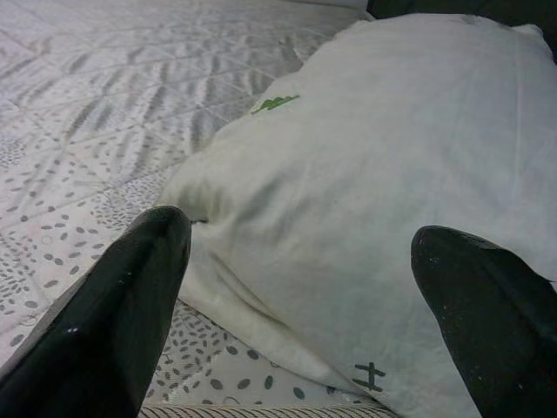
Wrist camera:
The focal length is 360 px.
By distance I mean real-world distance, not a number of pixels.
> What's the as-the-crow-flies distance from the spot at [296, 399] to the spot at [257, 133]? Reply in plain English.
The spot at [296, 399] and the spot at [257, 133] sit about 17.8 centimetres from each other.
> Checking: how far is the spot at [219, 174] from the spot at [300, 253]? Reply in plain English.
The direct distance between the spot at [219, 174] and the spot at [300, 253] works out to 7.8 centimetres.
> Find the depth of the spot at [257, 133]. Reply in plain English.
The spot at [257, 133] lies at roughly 25.0 centimetres from the camera.
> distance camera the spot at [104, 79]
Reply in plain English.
Looking through the camera, the spot at [104, 79] is about 55.1 centimetres away.
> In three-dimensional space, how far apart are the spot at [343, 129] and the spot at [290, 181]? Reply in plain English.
Straight-line distance, the spot at [343, 129] to the spot at [290, 181]: 5.0 centimetres.
